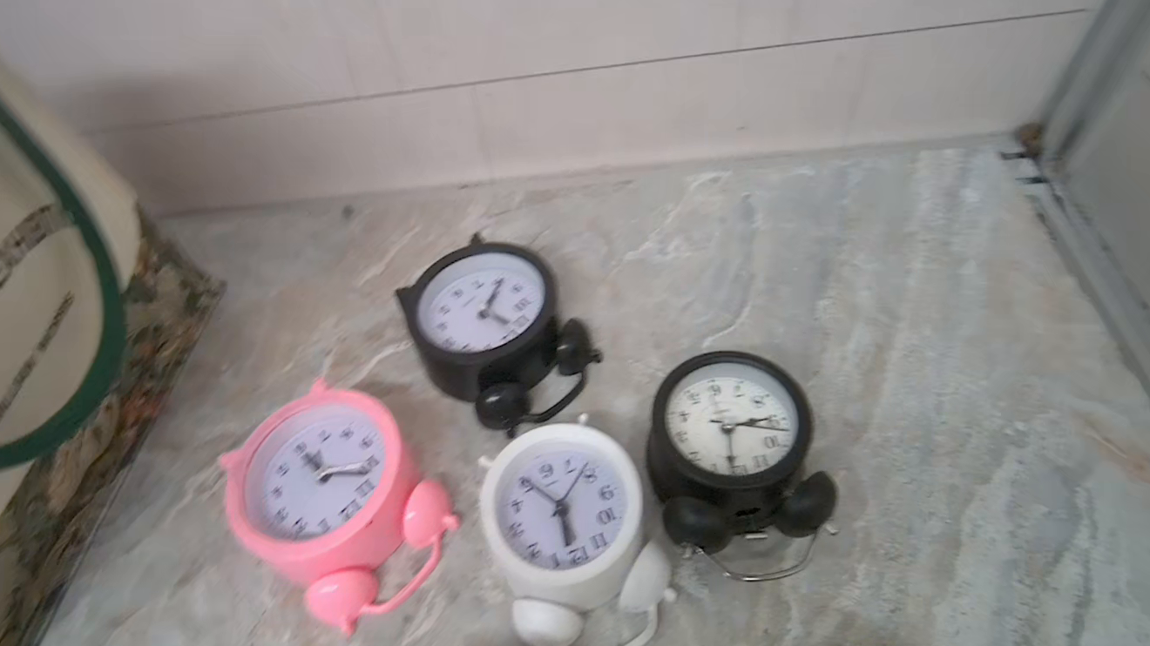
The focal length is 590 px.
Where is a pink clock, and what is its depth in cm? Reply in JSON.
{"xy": [328, 491], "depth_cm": 34.8}
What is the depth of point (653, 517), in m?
0.336
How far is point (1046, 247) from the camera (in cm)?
39.9
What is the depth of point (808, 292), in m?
0.410
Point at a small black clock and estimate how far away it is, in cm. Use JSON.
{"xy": [490, 339], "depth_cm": 39.7}
